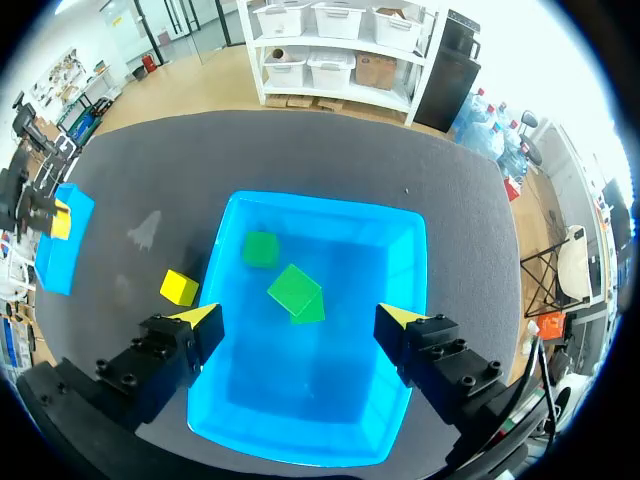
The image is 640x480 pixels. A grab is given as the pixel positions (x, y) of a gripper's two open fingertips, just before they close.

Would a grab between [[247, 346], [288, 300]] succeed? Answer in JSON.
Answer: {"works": false, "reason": "finger_hits_object"}

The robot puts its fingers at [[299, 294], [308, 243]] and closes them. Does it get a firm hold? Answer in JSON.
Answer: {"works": false, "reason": "finger_hits_object"}

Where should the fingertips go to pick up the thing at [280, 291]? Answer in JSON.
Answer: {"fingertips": [[275, 274], [321, 312]]}

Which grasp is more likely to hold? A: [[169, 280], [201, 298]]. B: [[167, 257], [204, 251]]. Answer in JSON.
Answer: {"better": "A", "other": "misses"}

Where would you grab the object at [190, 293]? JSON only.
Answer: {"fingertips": [[178, 318], [193, 261]]}

